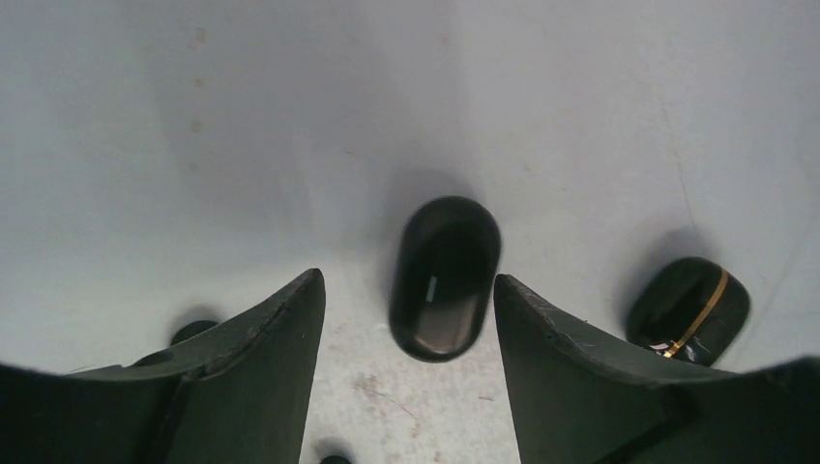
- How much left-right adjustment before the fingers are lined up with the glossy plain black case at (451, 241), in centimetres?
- 1.6 cm to the right.
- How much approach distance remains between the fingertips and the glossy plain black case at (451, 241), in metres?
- Approx. 0.013 m.
